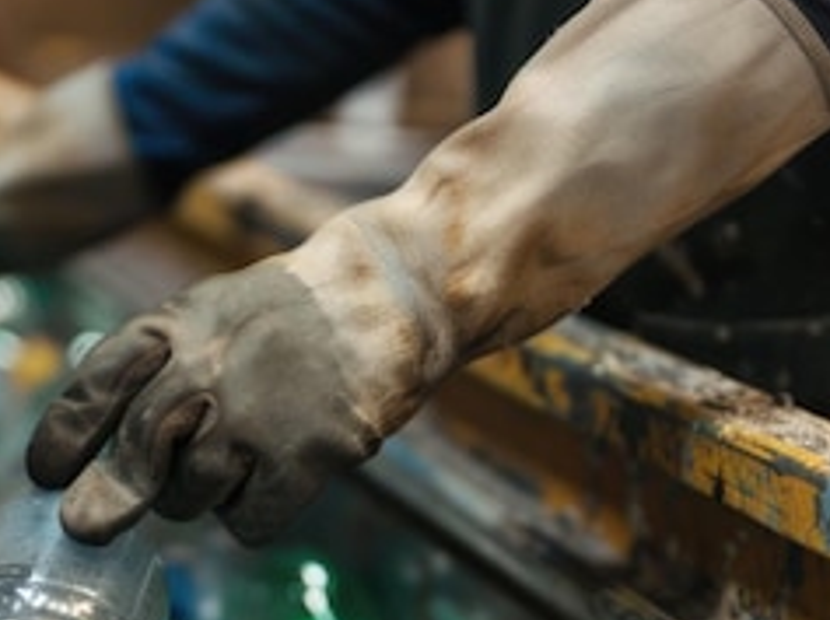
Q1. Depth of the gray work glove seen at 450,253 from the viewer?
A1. Approximately 44.2 inches.

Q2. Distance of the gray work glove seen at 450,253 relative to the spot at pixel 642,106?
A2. Around 3.6 inches, point to point.

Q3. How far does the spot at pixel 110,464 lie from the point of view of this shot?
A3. 44.7 inches from the camera.

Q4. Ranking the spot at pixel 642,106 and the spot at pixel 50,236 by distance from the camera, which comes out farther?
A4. Probably the spot at pixel 50,236.

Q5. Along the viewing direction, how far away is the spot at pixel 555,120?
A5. About 44.1 inches.

